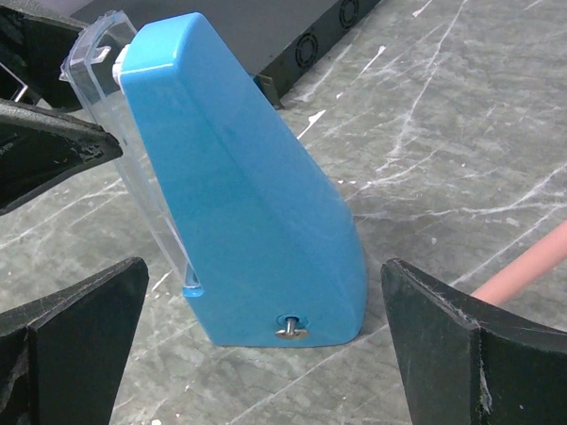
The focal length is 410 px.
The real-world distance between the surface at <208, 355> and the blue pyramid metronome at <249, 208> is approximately 14.8 cm.
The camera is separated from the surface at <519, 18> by 41.9 cm.
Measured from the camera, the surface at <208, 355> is 28.3 cm away.
